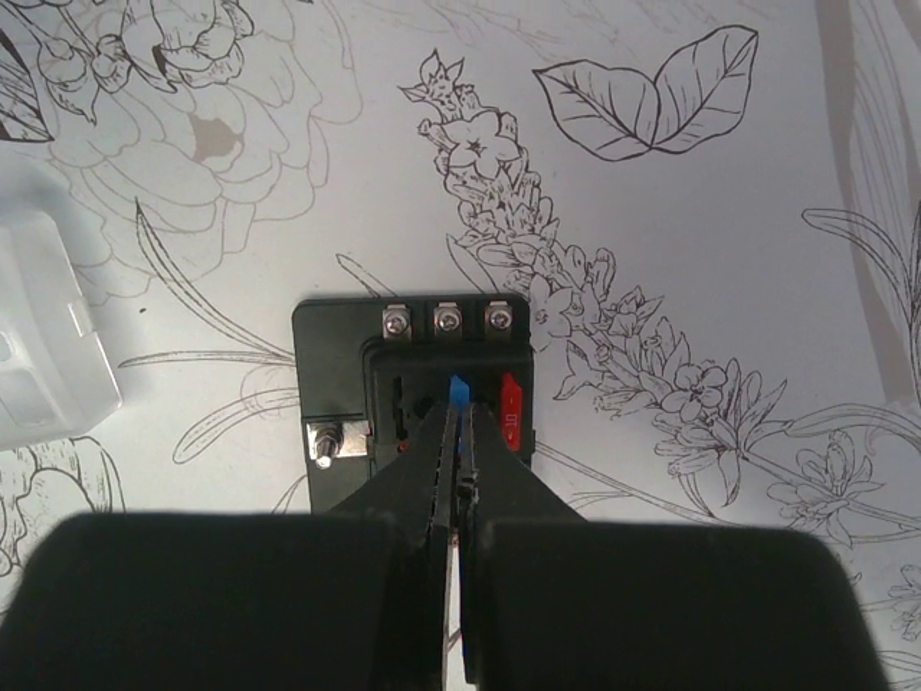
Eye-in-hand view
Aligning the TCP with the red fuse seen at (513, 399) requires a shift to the right.
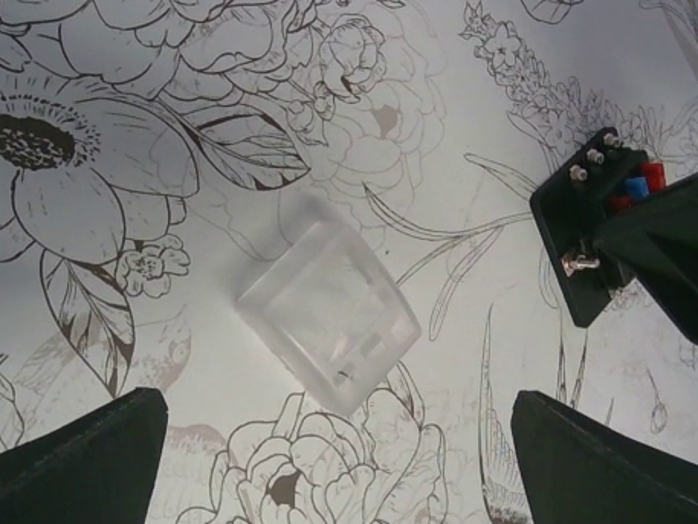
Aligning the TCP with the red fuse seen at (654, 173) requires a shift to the right.
